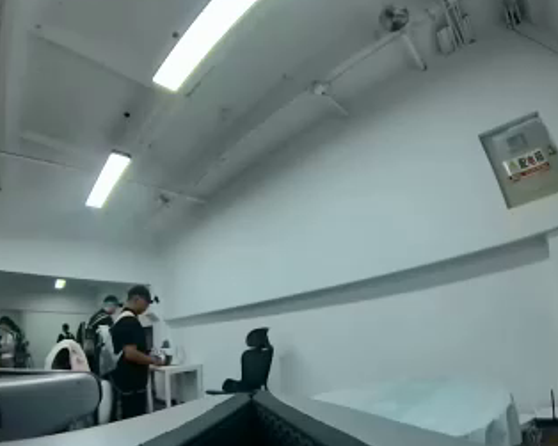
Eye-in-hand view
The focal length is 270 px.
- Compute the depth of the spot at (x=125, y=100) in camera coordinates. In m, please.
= 2.31
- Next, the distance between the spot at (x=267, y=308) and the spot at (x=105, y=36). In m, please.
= 2.88
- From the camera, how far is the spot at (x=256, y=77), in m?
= 2.28
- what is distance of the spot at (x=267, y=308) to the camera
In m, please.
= 2.74
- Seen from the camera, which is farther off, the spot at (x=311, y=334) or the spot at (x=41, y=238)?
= spot at (x=41, y=238)
